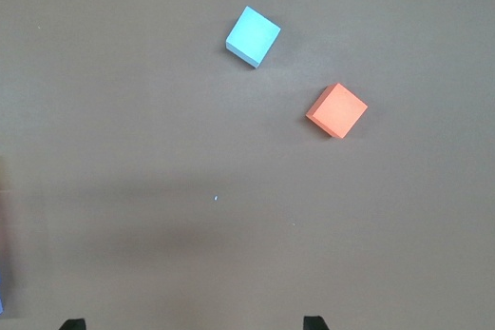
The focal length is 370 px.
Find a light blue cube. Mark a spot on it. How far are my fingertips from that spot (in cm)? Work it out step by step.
Where the fingertips would meet: at (195, 323), depth ≈ 16.4 cm
Light blue cube: at (252, 36), depth ≈ 54.4 cm
Ahead = object depth - fingertip depth = 54.4 - 16.4 = 38.0 cm
Right of the fingertips ≈ 5.9 cm
Down from the fingertips ≈ -28.7 cm
Distance = sqrt(ahead^2 + right^2 + down^2) = sqrt(38.0^2 + 5.9^2 + (-28.7)^2) = 48.0 cm
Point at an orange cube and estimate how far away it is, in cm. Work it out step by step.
Location: (336, 109)
Edges: (323, 127), (351, 92)
Size in the image = sqrt((351 - 323)^2 + (127 - 92)^2) = 45 px
True size ≈ 6.6 cm
Distance = focal length * true size / size in the image = 370 * 6.6 / 45 = 54.3 cm
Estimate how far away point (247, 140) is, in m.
0.631
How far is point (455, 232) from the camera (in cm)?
64.7
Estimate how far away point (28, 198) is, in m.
0.665
